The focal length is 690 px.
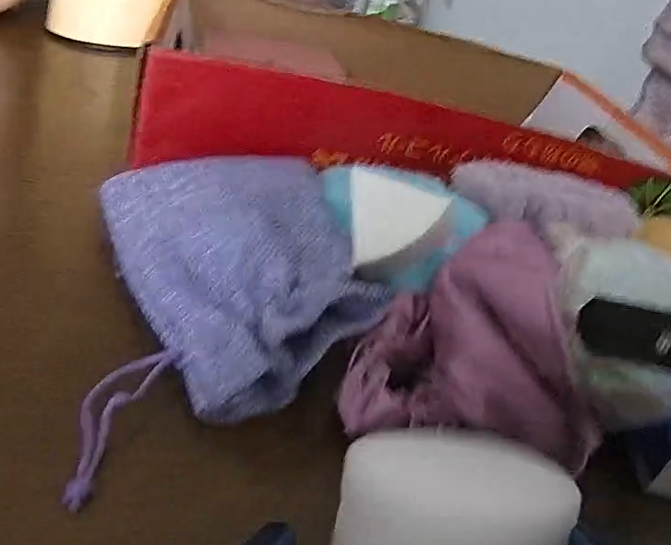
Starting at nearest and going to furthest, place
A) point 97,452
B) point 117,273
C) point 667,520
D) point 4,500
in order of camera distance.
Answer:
point 4,500 < point 97,452 < point 667,520 < point 117,273

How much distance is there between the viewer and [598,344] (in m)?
0.183

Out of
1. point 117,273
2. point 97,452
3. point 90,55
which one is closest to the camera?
point 97,452

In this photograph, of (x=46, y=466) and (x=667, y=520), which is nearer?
(x=46, y=466)

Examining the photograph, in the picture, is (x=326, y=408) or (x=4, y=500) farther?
(x=326, y=408)

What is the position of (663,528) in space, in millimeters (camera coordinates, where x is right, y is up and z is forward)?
(115, -89, 211)

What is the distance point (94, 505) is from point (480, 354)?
4.82 inches

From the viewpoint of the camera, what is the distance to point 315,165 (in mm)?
333

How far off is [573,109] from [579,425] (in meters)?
0.385

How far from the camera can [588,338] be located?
18.7cm

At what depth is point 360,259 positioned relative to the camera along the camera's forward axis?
0.255m

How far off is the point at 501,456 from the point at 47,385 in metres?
0.141

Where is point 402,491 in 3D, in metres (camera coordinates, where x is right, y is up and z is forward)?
(0.013, -0.044, 0.134)

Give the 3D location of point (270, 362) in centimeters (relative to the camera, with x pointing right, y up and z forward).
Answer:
(-2.0, -2.7, 20.6)

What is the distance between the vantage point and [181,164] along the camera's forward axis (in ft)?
0.929

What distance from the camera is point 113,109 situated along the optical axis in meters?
0.406

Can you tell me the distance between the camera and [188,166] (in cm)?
28.0

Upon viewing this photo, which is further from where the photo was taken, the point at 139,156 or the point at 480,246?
the point at 139,156

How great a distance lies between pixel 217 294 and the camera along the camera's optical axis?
227 mm

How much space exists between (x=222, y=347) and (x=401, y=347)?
56mm

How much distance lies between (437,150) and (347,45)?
225 millimetres

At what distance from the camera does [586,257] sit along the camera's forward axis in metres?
0.227
